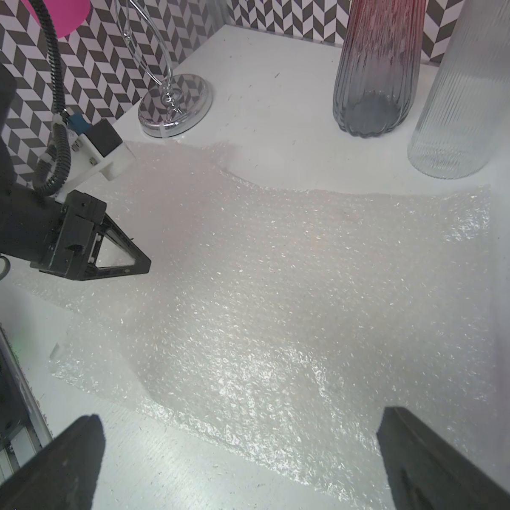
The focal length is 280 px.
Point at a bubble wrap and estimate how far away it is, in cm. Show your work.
Position in the image: (305, 312)
Endpoints: (17, 285), (494, 359)
Span in the image = sqrt((494 - 17)^2 + (359 - 285)^2) = 483 px
Real span: about 57.0 cm
Distance from the camera = focal length * real span / span in the image = 280 * 57.0 / 483 = 33.0 cm
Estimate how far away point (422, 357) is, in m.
0.26
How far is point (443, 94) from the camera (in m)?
0.29
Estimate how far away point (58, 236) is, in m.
0.24
